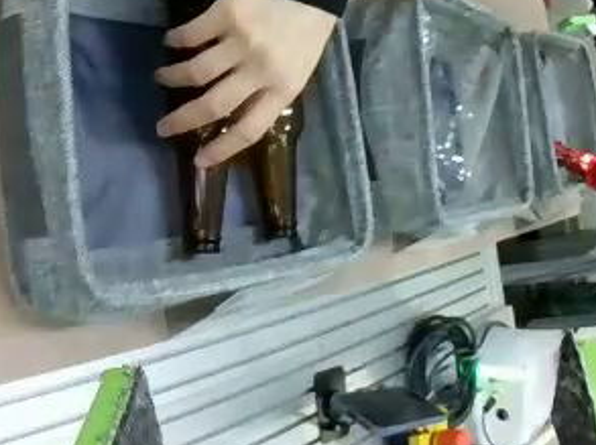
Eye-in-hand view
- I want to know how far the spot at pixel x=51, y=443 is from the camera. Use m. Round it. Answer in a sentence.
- The spot at pixel x=51, y=443 appears at a camera distance of 0.57 m.
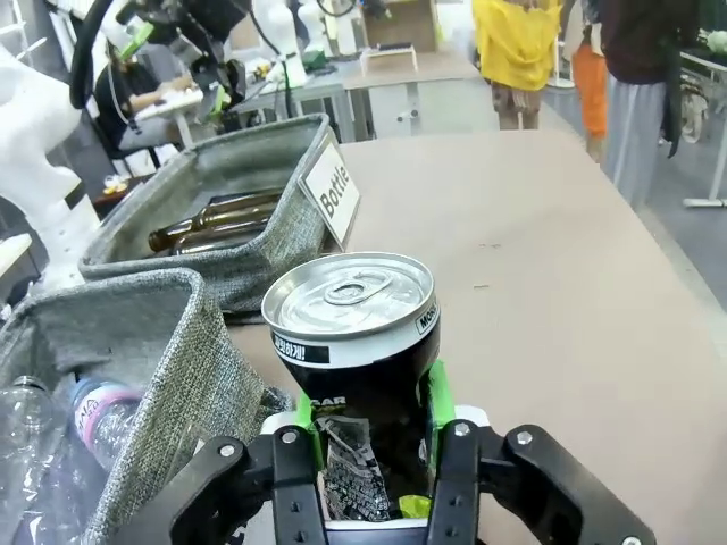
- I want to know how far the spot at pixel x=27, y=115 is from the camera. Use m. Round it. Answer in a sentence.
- The spot at pixel x=27, y=115 appears at a camera distance of 0.42 m.
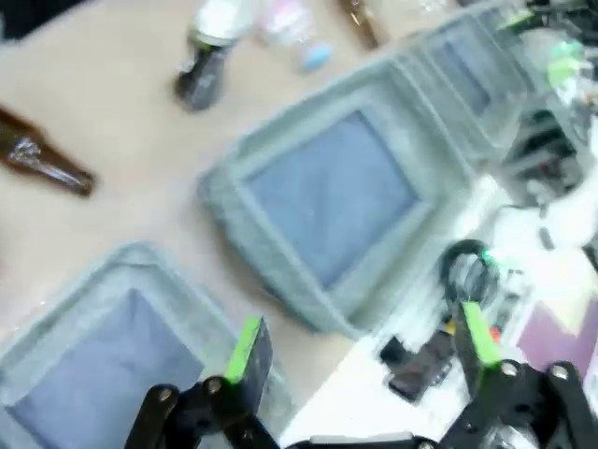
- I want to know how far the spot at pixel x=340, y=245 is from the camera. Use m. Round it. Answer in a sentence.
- The spot at pixel x=340, y=245 appears at a camera distance of 0.39 m.
